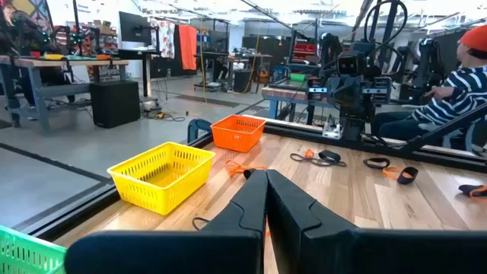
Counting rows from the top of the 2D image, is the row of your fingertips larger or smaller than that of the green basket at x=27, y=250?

The row number is smaller for the fingertips.

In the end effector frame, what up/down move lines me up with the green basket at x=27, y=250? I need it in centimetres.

Move 12.6 centimeters down.

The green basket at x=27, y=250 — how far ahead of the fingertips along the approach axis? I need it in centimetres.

8.8 centimeters from the fingertips.

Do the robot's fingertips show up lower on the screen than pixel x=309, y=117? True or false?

True.

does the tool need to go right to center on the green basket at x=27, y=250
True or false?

false

